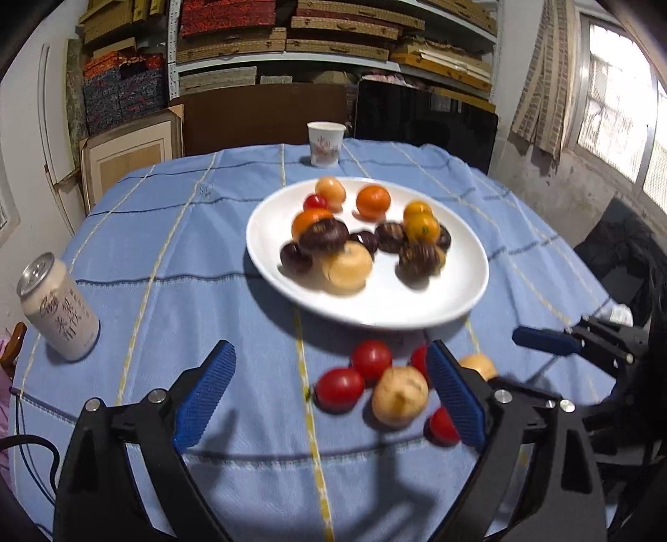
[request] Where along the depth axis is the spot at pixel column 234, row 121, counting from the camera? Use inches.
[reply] 40.3 inches
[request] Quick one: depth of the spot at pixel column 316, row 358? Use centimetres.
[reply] 18.7 centimetres
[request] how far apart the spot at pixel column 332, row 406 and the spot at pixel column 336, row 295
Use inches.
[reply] 3.9 inches
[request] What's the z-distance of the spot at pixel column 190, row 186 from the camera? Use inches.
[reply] 15.3 inches
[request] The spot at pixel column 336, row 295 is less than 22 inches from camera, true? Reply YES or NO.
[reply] YES
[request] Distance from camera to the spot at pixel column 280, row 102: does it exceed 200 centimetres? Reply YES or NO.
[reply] NO
